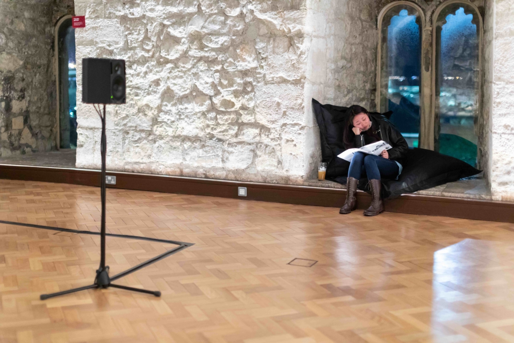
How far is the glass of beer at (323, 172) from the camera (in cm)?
535.2
